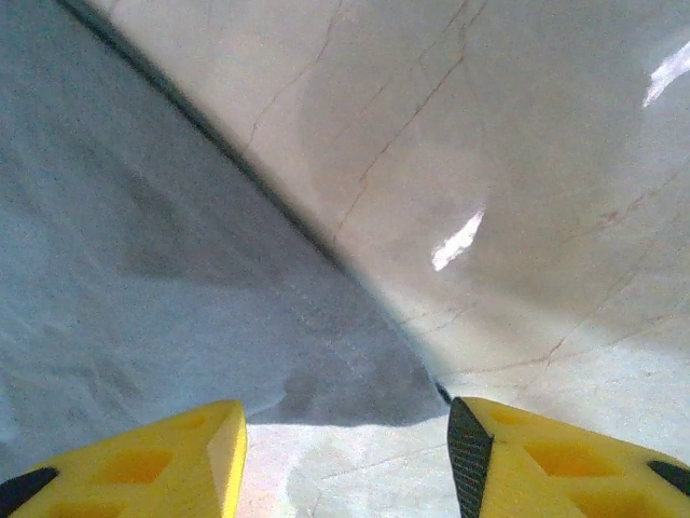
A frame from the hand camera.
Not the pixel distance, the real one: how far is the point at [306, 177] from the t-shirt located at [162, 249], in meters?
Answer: 0.049
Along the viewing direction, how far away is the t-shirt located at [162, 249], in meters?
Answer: 0.112
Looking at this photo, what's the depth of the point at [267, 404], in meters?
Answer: 0.151
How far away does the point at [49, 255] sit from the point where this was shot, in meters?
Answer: 0.124
